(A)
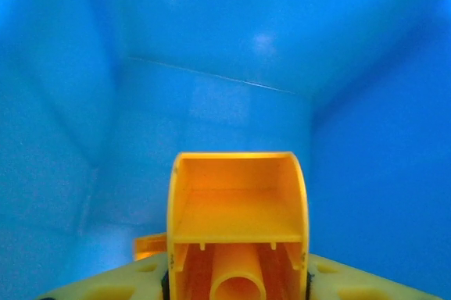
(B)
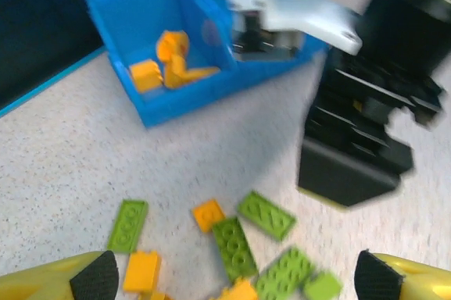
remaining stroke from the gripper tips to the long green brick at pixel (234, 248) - 0.17 m
